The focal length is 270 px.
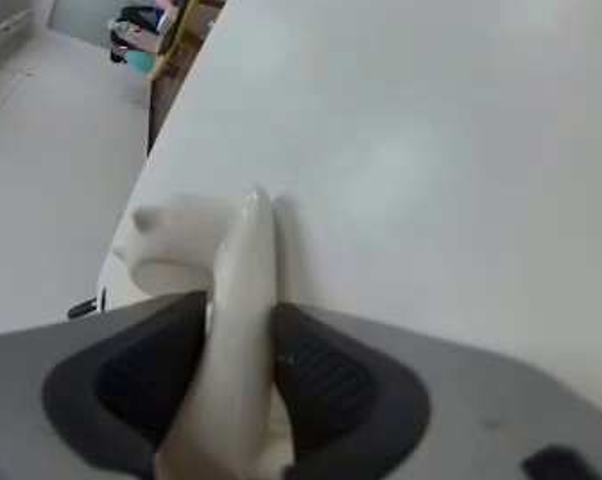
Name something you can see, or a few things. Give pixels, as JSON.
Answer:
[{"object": "dish", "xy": [237, 282]}]

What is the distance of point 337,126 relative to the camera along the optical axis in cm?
12.9

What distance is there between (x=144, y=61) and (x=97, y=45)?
4.664 m

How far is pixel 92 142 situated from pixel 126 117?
0.896m

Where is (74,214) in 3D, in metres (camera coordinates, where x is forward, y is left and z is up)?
(2.099, 2.204, 0.133)

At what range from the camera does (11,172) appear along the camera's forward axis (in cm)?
169.1

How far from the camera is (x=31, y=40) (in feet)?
7.472

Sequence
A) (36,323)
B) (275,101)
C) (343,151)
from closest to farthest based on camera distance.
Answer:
(343,151) → (275,101) → (36,323)

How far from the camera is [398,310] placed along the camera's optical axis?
0.344 ft

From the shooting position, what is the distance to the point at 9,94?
1.829 m

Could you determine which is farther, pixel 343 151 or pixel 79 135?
pixel 79 135

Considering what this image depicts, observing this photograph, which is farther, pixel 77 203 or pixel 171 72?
pixel 171 72

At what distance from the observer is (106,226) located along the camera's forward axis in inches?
91.01

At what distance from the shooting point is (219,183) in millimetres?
207

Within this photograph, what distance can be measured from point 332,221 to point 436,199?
0.156 ft

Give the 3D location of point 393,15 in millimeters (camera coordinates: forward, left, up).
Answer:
(104, -52, 106)

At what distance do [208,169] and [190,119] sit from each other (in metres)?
0.101

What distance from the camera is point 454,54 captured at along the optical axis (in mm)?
88
